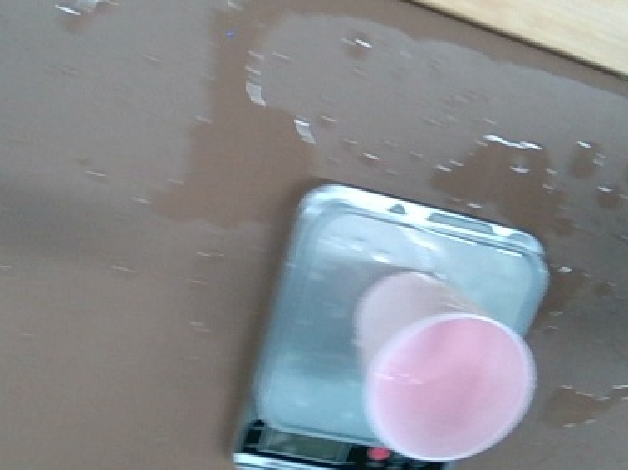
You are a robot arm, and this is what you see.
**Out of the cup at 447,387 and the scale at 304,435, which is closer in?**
cup

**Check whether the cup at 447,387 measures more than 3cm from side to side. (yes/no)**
Yes.

